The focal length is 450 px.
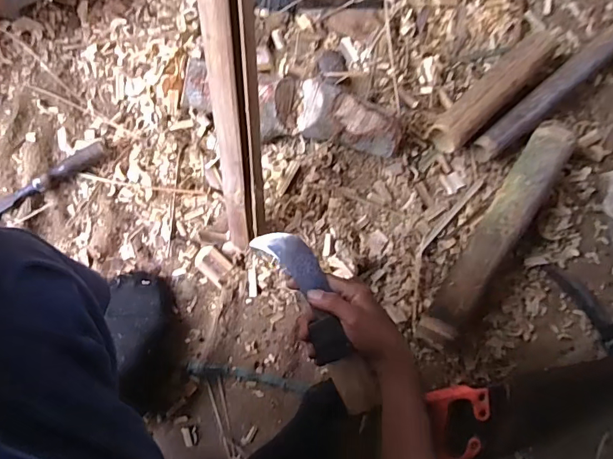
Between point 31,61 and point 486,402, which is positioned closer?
point 31,61

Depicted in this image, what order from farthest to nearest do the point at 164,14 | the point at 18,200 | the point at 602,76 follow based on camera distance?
the point at 602,76
the point at 164,14
the point at 18,200

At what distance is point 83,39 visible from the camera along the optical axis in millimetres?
644

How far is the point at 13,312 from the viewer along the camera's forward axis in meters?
0.206

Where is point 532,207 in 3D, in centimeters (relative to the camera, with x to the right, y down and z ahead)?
(35.1, -3.3, 72.6)

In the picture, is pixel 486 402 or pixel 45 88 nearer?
pixel 45 88

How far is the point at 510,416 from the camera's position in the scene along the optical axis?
0.721 m

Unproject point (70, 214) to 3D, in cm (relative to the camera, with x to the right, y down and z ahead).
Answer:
(-34.1, -2.2, 62.2)

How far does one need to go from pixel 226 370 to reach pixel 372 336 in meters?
0.254

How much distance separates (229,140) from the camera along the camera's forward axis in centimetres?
52.0

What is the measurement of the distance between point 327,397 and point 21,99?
605 millimetres

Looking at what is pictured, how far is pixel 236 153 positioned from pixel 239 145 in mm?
12

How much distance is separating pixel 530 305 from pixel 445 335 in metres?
0.204

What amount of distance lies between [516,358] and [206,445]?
517mm

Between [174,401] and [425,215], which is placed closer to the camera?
[174,401]

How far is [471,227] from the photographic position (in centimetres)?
76.2

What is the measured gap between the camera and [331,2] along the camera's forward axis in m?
0.724

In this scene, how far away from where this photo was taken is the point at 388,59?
2.415 ft

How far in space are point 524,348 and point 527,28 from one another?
554 mm

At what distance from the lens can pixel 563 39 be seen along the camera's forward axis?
84.0cm

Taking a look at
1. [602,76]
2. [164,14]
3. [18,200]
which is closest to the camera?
[18,200]

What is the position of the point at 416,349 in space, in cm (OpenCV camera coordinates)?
(17.4, 19.2, 72.5)

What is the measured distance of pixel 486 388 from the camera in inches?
27.89
